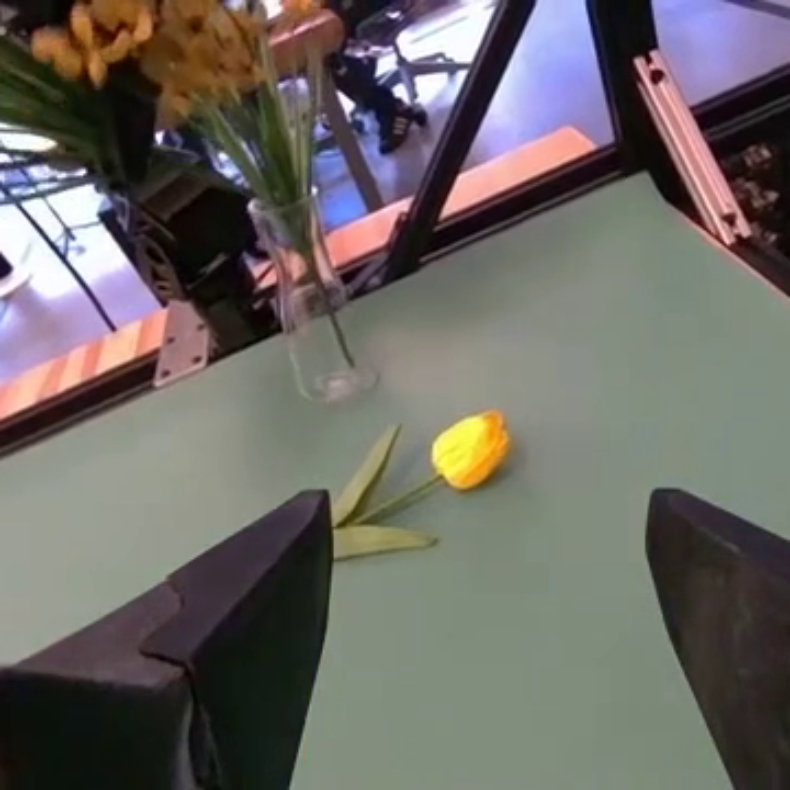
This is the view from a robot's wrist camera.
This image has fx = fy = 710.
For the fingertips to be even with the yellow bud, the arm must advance 10.5 inches.
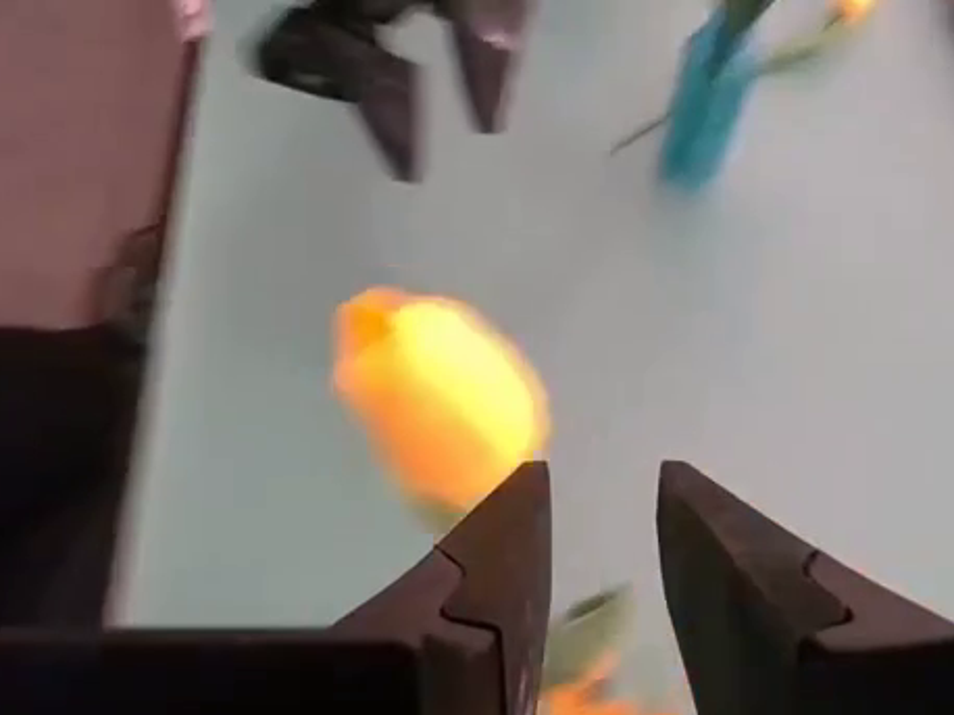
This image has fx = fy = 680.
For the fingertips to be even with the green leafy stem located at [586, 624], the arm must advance 9.8 inches.
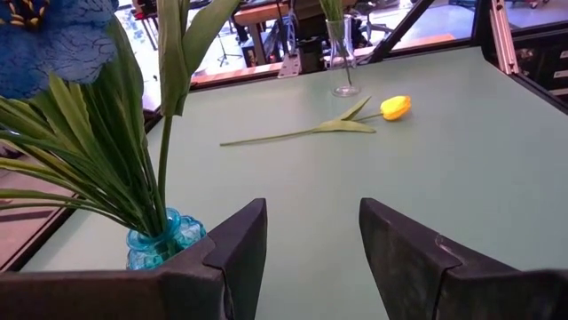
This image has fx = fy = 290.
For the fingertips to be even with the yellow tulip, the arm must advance 14.2 inches.
